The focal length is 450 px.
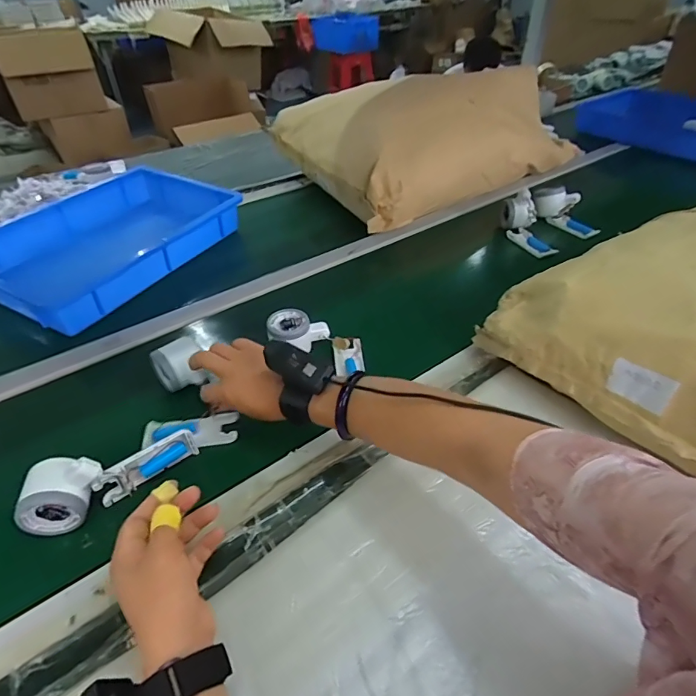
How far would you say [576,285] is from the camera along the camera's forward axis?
0.52 m

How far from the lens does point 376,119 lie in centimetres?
84.9

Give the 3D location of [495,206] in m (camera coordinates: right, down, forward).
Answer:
(0.296, -0.285, 0.906)

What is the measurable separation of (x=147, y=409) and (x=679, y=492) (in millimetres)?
551

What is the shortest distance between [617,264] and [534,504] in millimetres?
340

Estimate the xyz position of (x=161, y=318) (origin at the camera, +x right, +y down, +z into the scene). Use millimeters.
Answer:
(-291, -46, 705)

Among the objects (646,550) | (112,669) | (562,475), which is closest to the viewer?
(646,550)

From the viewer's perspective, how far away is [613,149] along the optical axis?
127.5cm

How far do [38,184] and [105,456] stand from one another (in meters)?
0.70

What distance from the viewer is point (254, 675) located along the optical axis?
13.88 inches

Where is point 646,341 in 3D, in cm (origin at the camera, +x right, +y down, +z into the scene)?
(30.3, -0.6, 45.7)

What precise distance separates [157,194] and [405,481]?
2.767 feet

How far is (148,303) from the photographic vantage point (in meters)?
0.79

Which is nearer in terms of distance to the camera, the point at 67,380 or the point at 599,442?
the point at 599,442

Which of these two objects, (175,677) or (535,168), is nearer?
(175,677)

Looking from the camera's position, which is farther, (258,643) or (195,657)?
(258,643)

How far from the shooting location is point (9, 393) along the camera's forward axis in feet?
1.81

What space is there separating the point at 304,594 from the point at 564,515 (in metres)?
0.24

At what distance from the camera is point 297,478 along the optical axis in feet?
1.60

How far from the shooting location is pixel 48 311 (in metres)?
0.65

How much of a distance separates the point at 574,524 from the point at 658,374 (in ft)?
0.86

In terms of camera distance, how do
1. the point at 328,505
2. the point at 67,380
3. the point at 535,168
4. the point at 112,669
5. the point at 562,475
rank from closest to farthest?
the point at 562,475 → the point at 112,669 → the point at 328,505 → the point at 67,380 → the point at 535,168

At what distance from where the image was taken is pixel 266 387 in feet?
1.63
